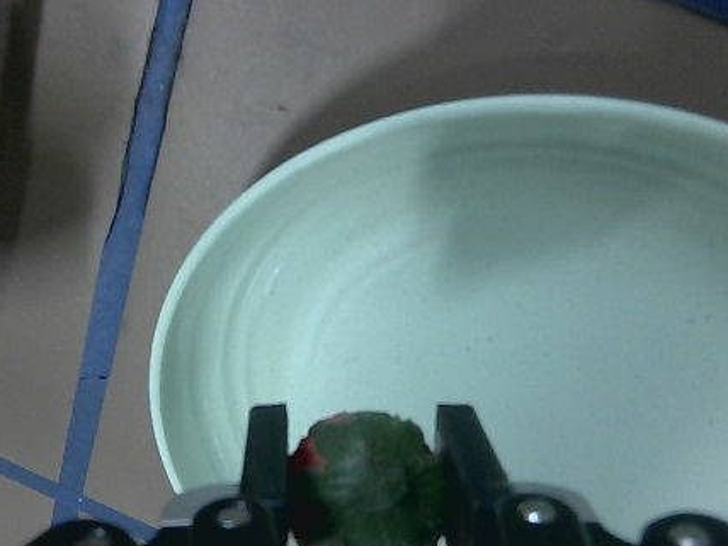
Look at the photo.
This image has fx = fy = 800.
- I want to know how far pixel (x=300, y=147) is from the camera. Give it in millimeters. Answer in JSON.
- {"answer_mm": 192}
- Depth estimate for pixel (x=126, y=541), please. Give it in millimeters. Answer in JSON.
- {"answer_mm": 105}
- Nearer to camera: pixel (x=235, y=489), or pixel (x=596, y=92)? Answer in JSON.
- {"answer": "pixel (x=235, y=489)"}
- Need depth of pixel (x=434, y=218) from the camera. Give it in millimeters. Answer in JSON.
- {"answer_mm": 183}
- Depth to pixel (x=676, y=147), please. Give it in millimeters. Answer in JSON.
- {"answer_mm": 154}
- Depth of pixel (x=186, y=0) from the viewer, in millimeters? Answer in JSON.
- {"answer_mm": 179}
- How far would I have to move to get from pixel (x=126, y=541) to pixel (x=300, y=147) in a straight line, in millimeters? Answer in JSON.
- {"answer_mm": 110}
